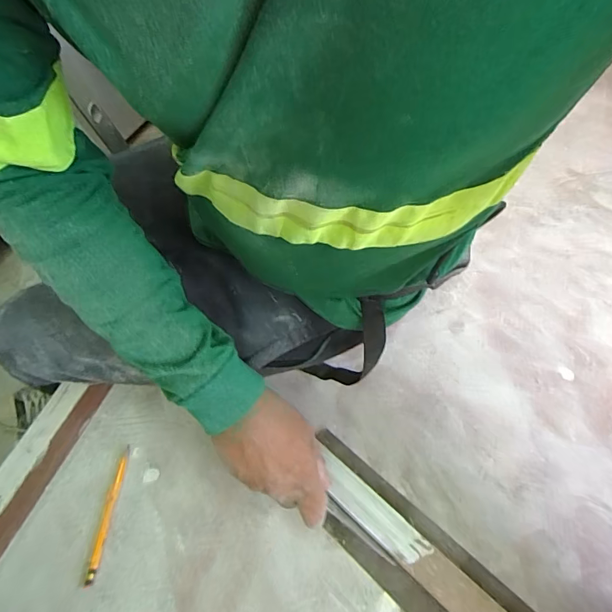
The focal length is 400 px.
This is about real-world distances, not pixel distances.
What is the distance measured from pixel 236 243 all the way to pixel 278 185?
129 mm

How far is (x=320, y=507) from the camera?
1.240ft

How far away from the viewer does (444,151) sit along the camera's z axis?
19.9 centimetres

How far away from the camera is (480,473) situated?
1.444 feet

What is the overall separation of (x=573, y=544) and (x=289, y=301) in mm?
373

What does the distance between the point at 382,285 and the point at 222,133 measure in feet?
0.702

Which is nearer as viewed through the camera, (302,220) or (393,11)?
(393,11)

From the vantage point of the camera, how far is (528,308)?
559 mm

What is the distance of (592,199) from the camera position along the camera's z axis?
680 millimetres

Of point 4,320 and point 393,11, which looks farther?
point 4,320

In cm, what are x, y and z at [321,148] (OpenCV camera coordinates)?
(0.9, -8.8, 22.0)

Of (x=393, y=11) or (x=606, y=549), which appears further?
(x=606, y=549)

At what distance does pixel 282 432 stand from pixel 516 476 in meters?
0.271

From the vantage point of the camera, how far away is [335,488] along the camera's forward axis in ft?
1.374

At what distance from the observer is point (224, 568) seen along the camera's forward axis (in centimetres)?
40.5

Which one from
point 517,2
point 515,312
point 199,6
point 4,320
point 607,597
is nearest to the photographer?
point 517,2

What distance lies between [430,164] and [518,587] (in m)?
0.406

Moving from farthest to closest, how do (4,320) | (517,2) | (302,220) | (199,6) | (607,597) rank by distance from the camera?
(4,320) > (607,597) > (302,220) > (199,6) > (517,2)

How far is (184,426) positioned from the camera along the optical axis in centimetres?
49.6

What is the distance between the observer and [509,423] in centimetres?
46.9

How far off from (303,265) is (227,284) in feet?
0.379

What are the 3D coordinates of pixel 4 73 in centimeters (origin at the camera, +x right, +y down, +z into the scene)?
(-16.7, -12.9, 22.0)

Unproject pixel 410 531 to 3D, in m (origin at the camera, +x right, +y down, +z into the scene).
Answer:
(0.103, 0.223, 0.392)
